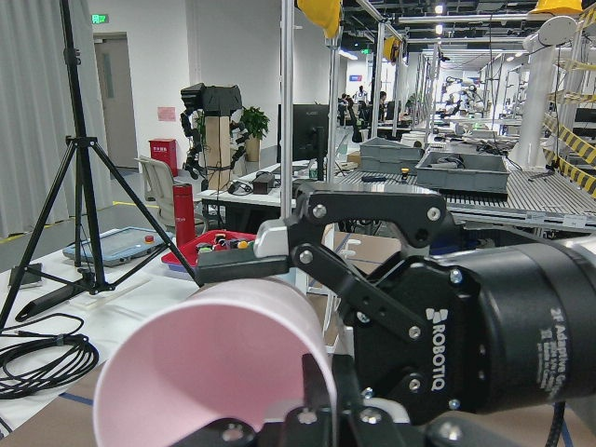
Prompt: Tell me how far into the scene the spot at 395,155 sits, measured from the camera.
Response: around 93.4 inches

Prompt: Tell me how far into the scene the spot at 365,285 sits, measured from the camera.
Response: around 7.3 inches

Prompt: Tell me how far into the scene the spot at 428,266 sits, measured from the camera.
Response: around 7.7 inches

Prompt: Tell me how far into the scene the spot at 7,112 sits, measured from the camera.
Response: around 141.7 inches

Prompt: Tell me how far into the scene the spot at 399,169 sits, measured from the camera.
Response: around 93.7 inches

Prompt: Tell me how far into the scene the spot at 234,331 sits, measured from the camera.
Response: around 8.1 inches

